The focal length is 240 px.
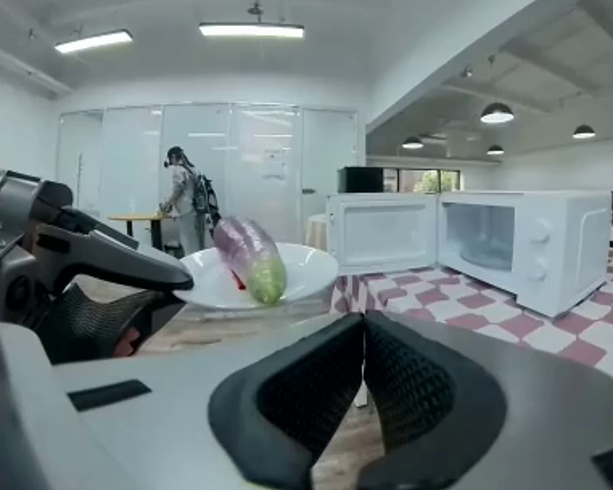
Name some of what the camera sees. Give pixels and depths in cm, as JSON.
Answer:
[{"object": "eggplant", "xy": [245, 257], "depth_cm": 19.7}, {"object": "white microwave", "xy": [525, 243], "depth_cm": 34.6}, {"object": "plate", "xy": [301, 264], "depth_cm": 25.4}]

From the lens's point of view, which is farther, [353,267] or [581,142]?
[581,142]

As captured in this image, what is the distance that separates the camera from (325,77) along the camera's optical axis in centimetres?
340.3

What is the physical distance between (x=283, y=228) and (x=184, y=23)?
3.630 metres

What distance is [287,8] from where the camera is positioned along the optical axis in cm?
246.8

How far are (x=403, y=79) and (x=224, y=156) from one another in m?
2.879

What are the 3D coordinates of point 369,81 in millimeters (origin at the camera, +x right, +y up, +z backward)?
(947, 2724, -3373)

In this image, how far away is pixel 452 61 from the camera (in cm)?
143.7

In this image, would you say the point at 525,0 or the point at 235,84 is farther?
the point at 235,84

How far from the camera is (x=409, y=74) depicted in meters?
2.127

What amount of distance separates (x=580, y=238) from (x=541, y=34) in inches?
152.42

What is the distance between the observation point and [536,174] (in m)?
3.674

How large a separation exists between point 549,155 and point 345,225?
5.824m

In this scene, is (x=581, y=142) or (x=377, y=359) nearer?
(x=377, y=359)

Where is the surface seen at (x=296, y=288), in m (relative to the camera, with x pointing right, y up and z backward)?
(-0.008, -0.036, -0.210)

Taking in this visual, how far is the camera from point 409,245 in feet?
2.343

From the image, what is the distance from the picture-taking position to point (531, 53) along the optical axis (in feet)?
6.126

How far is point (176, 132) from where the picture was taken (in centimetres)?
361.3
